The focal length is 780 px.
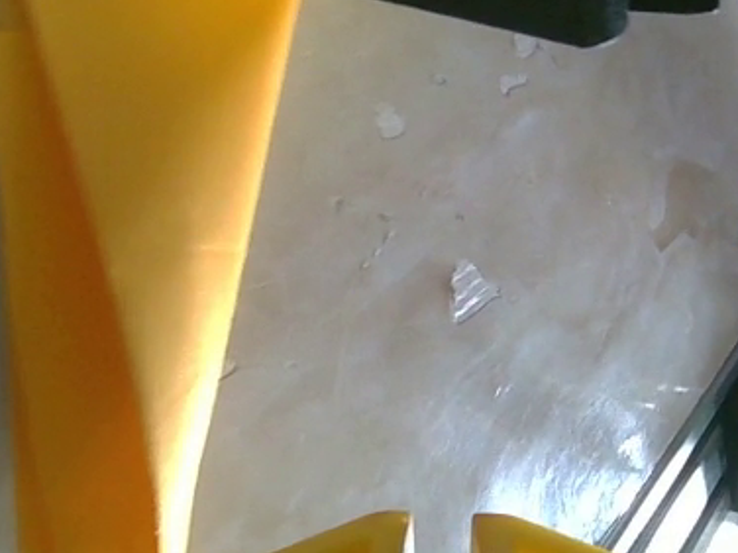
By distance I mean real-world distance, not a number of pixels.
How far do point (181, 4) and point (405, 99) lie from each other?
0.049 m

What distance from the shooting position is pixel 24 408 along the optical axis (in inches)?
4.07

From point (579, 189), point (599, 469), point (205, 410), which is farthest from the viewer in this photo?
point (599, 469)

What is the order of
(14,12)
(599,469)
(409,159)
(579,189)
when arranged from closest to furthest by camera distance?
(14,12) < (409,159) < (579,189) < (599,469)

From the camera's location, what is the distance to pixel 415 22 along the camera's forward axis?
0.146 m

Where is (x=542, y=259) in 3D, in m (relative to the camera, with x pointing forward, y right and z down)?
(0.185, 0.042, -0.004)

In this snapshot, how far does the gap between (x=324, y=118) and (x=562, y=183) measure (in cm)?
7.8

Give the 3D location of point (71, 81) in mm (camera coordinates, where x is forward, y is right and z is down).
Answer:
(103, -38, -25)

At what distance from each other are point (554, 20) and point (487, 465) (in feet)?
0.387

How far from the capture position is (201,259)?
119mm

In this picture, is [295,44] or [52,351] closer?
[52,351]

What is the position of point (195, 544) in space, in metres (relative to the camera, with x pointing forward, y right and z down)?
(0.124, -0.027, 0.042)

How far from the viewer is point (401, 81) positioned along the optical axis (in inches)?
5.72

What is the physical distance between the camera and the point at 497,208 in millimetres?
171

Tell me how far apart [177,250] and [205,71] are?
0.027m

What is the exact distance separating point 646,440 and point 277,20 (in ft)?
0.589

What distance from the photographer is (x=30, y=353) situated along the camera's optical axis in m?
0.103

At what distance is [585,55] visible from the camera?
0.624ft

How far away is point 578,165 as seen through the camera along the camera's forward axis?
0.193 metres

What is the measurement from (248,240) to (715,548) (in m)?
0.255

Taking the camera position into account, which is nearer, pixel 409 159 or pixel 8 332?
pixel 8 332

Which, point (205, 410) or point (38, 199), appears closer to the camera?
point (38, 199)

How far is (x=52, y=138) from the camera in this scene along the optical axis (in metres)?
0.102
